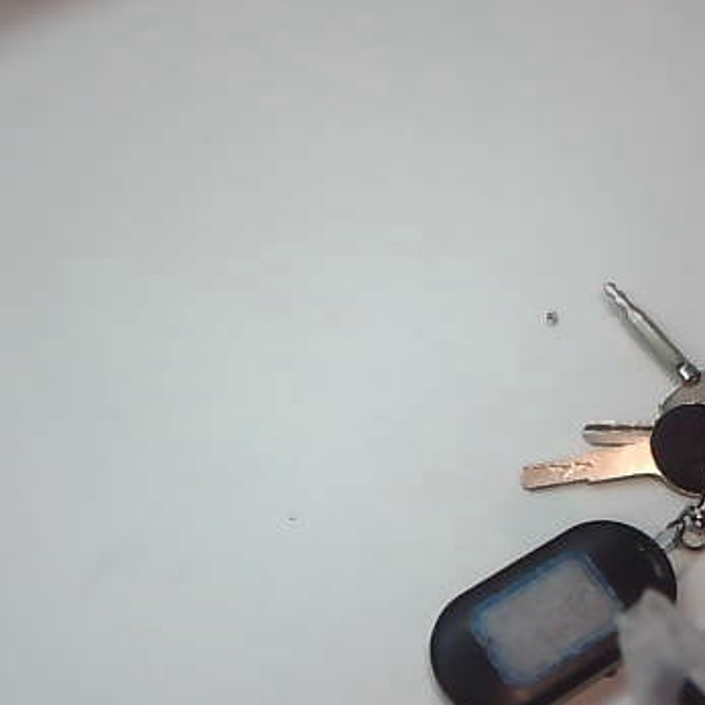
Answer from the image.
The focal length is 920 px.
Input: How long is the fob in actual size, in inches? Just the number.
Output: 2.8
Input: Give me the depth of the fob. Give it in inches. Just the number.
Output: 9.4
